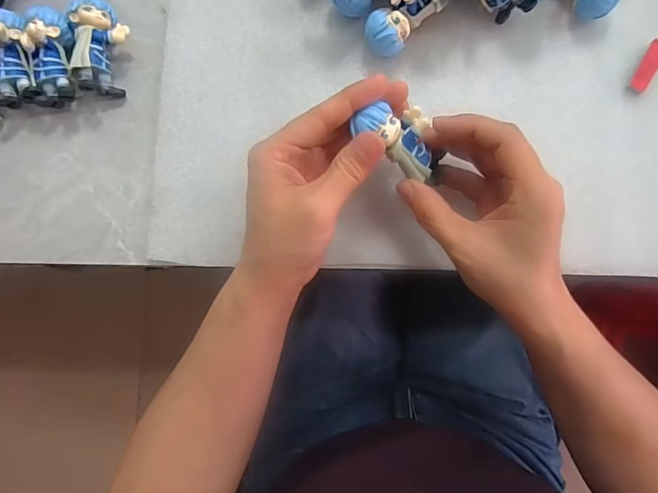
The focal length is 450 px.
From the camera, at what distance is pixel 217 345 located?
26.6 cm

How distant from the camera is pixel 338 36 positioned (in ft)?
1.000

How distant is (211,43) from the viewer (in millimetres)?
308

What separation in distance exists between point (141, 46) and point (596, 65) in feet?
1.025

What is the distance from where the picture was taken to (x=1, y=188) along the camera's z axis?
1.032 feet

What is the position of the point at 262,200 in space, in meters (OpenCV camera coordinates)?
(-0.035, -0.024, 0.241)

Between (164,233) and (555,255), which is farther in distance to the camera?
(164,233)

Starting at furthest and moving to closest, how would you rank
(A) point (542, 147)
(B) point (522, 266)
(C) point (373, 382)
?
1. (C) point (373, 382)
2. (A) point (542, 147)
3. (B) point (522, 266)

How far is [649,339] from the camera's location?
785mm

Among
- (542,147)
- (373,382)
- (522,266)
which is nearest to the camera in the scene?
(522,266)

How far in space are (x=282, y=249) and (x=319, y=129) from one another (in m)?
0.067

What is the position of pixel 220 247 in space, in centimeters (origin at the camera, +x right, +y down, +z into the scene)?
(-6.9, 0.1, 29.4)

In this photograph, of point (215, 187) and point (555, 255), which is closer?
point (555, 255)

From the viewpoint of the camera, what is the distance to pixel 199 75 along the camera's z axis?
30.5cm

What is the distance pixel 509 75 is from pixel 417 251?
0.446ft

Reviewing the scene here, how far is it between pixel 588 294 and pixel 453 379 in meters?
0.614

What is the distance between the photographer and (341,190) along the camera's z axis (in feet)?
0.763

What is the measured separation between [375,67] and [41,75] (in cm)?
21.6

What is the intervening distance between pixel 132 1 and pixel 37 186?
144 millimetres

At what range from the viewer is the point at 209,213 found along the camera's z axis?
0.295m

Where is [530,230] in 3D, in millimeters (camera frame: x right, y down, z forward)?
(106, -8, 228)

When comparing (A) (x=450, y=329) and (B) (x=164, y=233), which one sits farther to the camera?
(A) (x=450, y=329)

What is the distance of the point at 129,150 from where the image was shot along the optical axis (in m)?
0.309
